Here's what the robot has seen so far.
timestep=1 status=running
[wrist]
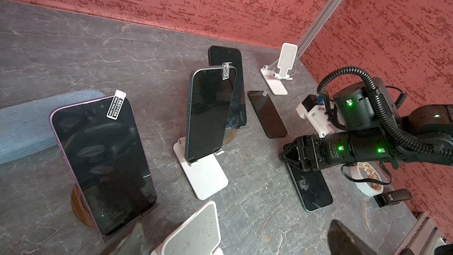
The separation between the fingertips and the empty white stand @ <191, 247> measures 122 millimetres.
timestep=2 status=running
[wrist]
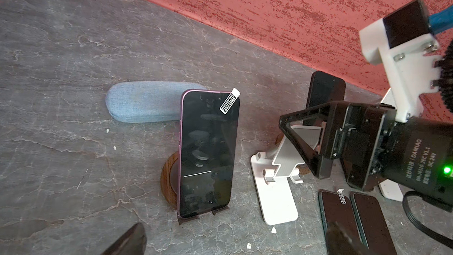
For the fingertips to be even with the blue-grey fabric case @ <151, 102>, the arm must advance 220 millimetres.
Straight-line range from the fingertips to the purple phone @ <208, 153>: 132 millimetres.
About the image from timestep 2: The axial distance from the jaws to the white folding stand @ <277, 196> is 170 millimetres.
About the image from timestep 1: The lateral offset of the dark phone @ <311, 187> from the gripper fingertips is 178 millimetres right.
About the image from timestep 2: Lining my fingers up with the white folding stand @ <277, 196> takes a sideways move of 73 millimetres right.
